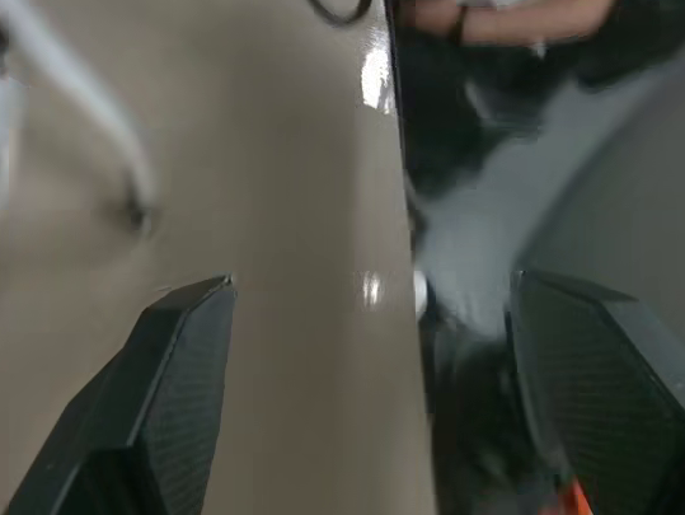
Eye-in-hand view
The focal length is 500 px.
Out of the spot at pixel (221,281) and the spot at pixel (573,426), the one further from the camera is the spot at pixel (221,281).
The distance between the lens and the spot at pixel (615,511) is 6.9 cm.
Comparing the spot at pixel (346,120) and the spot at pixel (198,449), the smaller distance from the camera belongs to the spot at pixel (198,449).
